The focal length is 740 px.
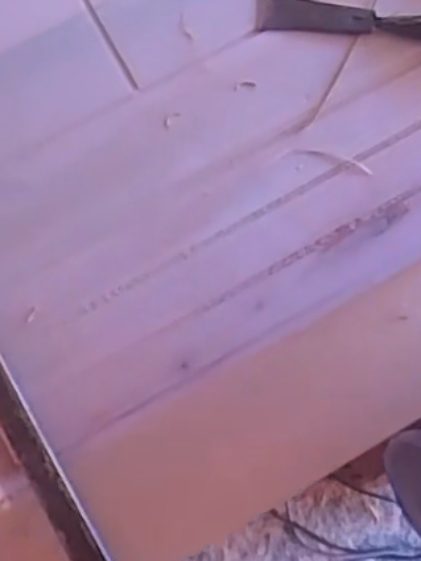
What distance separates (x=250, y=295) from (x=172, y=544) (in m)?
0.221

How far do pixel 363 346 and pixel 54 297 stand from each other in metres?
0.282

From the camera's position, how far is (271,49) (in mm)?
701

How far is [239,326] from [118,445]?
0.147 meters

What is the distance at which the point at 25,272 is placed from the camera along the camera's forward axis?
0.683 meters

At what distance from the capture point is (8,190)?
0.690 metres

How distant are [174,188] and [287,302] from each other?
149 millimetres

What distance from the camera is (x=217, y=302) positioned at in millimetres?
679

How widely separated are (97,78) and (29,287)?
205mm

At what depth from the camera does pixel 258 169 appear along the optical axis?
69.0 centimetres

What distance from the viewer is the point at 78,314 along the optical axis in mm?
681

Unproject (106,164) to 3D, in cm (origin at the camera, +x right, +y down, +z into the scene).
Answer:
(-9.7, -10.9, 69.0)

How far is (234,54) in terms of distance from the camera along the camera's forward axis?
701 millimetres

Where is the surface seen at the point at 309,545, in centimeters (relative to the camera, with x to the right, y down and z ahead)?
(17.4, 46.0, 132.3)

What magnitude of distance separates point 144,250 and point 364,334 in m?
0.216

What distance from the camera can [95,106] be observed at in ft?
2.281

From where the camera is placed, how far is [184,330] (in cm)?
67.8

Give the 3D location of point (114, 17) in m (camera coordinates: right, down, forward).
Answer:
(-0.093, -0.254, 0.703)
